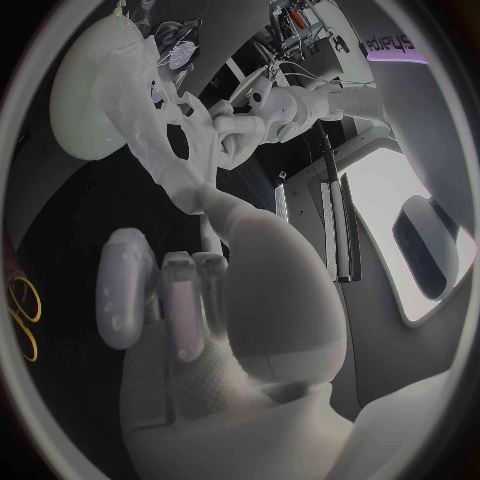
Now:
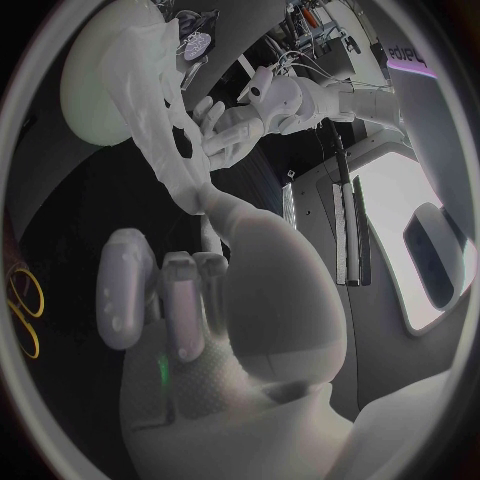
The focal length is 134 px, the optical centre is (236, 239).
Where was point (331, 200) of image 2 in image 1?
[320, 199]
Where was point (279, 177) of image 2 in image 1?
[271, 179]
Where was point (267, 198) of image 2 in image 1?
[259, 200]
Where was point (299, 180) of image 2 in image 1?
[291, 181]
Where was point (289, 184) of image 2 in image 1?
[281, 185]
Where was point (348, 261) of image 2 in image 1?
[338, 258]
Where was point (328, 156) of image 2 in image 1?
[318, 156]
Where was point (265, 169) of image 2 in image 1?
[257, 171]
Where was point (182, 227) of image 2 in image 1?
[174, 233]
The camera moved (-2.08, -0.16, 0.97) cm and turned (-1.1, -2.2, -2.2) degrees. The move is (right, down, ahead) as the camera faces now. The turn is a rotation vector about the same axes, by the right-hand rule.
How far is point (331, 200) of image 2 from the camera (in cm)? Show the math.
In image 1: (320, 199)
Lens distortion: too large to triangulate
Estimated depth ≈ 161.4 cm
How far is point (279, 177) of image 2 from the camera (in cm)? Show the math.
In image 1: (271, 179)
Lens distortion: too large to triangulate
Estimated depth ≈ 278.9 cm
